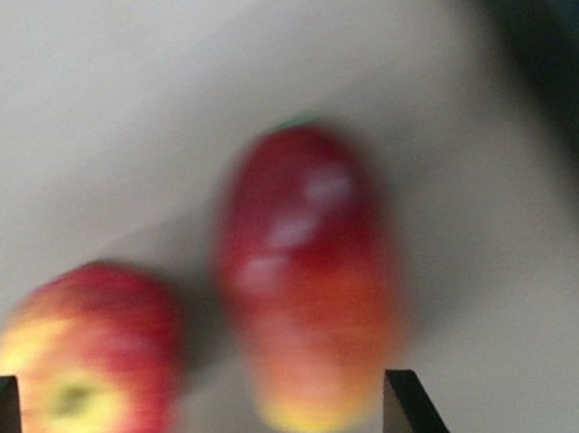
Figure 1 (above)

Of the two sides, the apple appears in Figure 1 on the left.
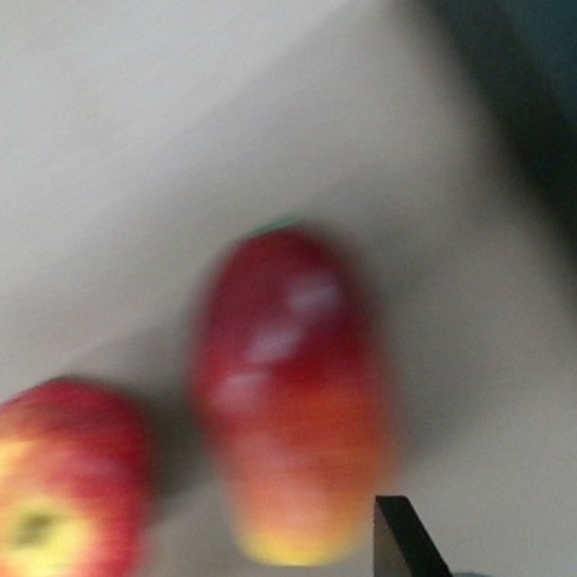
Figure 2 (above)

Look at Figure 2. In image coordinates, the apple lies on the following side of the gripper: left.
